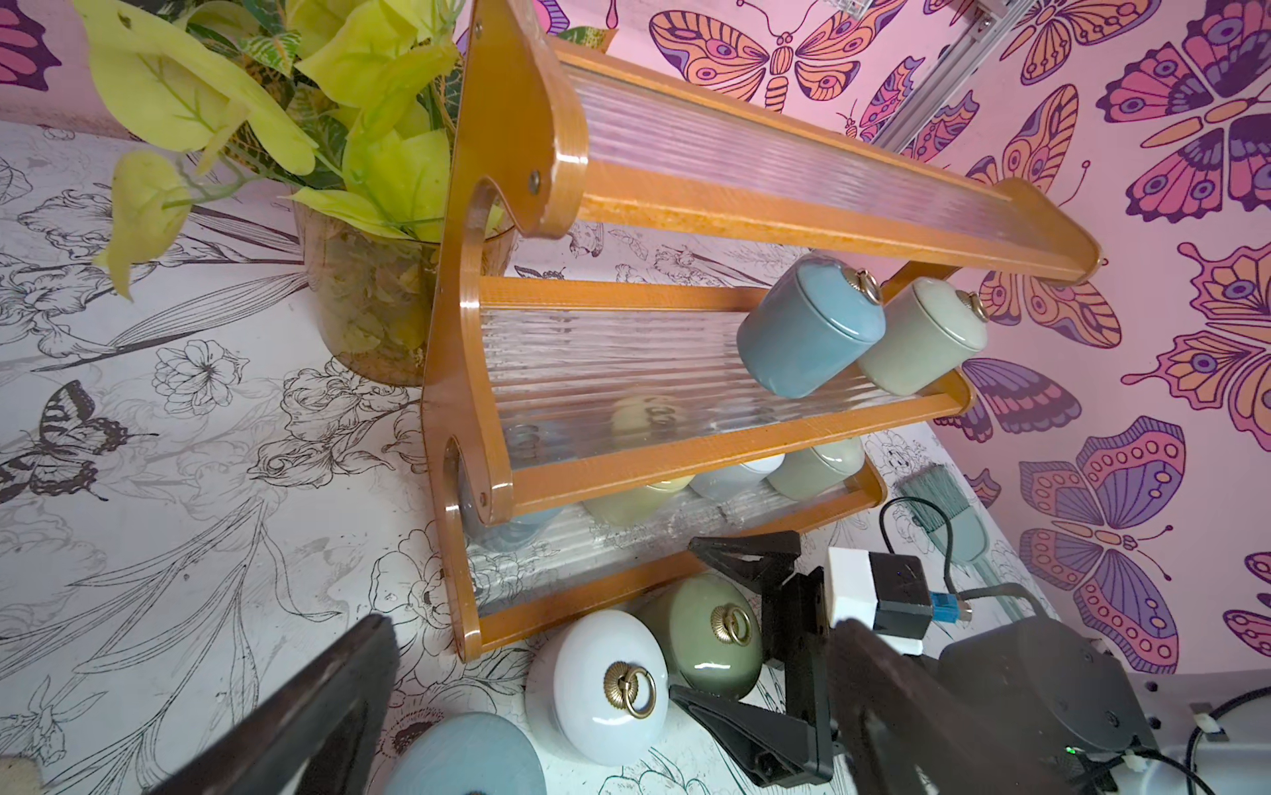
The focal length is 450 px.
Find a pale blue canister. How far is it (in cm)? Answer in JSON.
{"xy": [818, 318], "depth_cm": 28.8}
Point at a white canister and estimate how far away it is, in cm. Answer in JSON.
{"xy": [598, 699], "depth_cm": 25.0}
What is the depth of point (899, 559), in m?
0.24
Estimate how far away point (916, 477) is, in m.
0.60
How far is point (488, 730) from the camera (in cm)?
22.0
